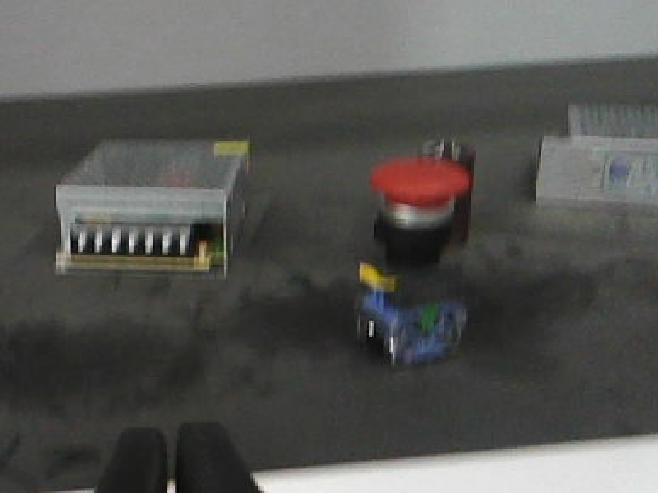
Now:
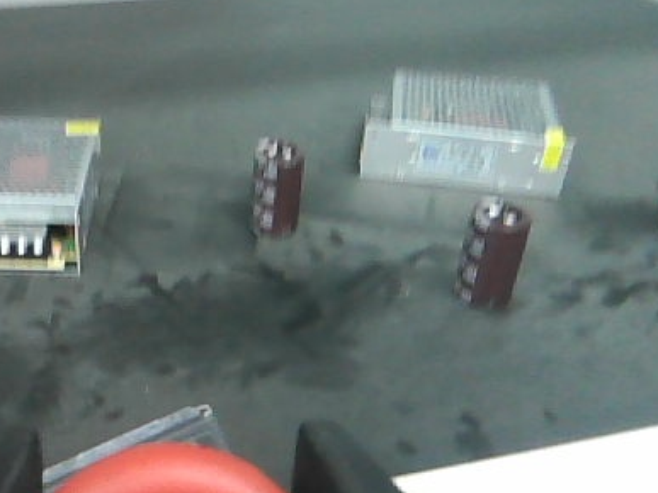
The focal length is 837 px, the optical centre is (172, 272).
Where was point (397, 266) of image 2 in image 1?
[590, 273]
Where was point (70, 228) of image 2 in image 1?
[218, 228]
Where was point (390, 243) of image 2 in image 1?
[579, 254]
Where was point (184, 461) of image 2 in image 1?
moved
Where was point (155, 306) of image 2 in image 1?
[309, 302]
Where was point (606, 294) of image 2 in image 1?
out of view
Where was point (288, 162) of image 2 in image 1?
[457, 157]
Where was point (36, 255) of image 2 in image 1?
[181, 254]
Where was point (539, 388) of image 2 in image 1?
out of view
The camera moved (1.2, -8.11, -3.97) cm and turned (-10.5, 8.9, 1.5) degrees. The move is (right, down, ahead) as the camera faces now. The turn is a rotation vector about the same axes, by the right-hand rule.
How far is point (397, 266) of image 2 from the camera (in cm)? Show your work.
Same point in image 1: (590, 273)
Lens distortion: small
Corrected for the turn = (590, 273) rotated by (10.5, -8.9, -1.5) degrees = (441, 113)
Disparity in y = 113 - 266 = -153 px
Pixels from centre = 113 - 272 = -159 px
Depth = (focal length * move down - pixels from centre * move ahead) / disparity = (837 * (-8.11) - (-159) * (-3.97)) / (-153) = (-6788.07 - 631.23) / (-153) = -7419.3 / (-153) = 48.5 cm
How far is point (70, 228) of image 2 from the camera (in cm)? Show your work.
Same point in image 1: (218, 228)
Lens distortion: small
Corrected for the turn = (218, 228) rotated by (10.5, -8.9, -1.5) degrees = (84, 71)
Disparity in y = 71 - 228 = -157 px
Pixels from centre = 71 - 272 = -201 px
Depth = (focal length * move down - pixels from centre * move ahead) / disparity = (837 * (-8.11) - (-201) * (-3.97)) / (-157) = (-6788.07 - 797.97) / (-157) = -7586.04 / (-157) = 48.3 cm
